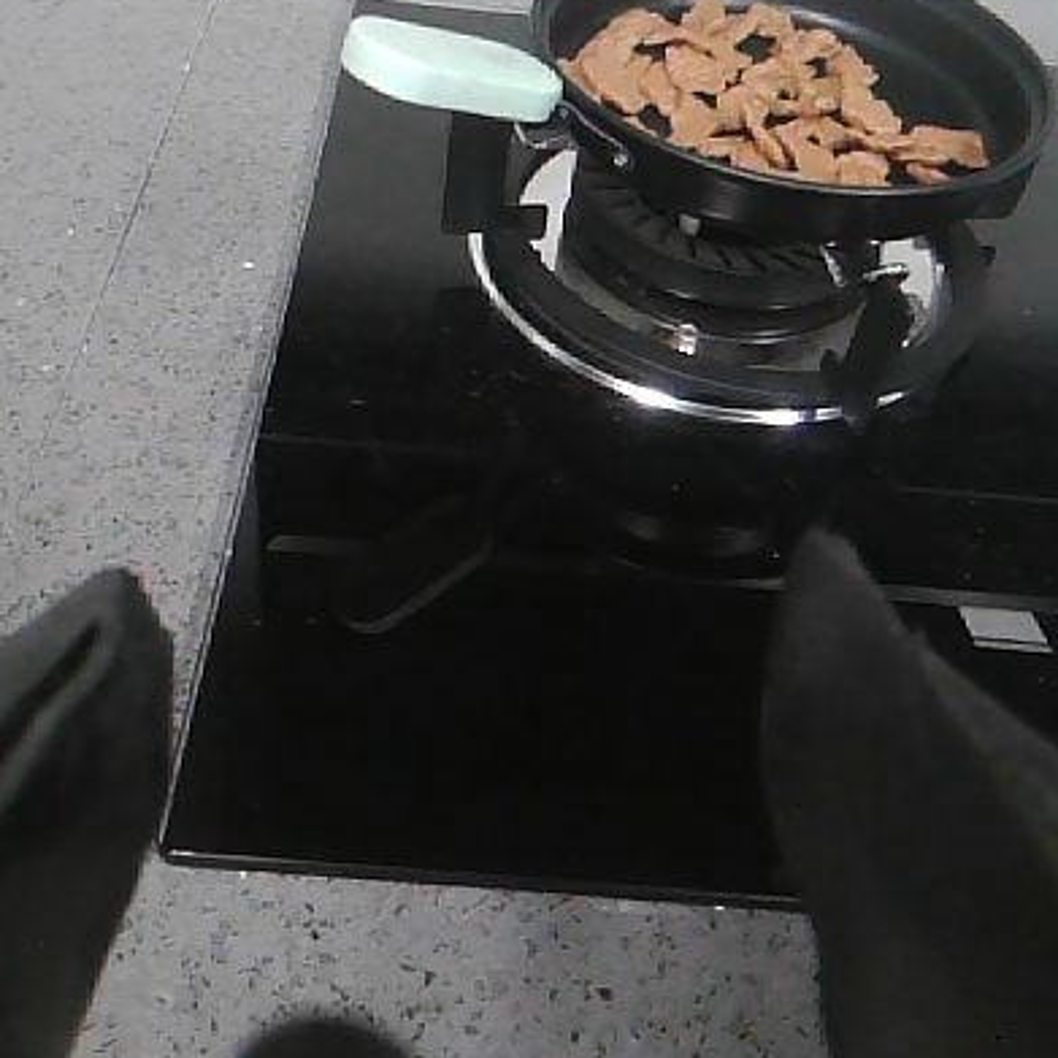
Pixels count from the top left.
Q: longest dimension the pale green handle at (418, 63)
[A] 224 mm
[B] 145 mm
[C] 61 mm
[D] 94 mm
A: [C] 61 mm
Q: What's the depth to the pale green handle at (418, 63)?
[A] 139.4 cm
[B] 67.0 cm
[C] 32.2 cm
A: [C] 32.2 cm
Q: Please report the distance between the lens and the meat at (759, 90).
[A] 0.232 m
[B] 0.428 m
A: [B] 0.428 m
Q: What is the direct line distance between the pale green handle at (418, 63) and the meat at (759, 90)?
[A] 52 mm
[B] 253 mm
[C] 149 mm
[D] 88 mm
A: [C] 149 mm
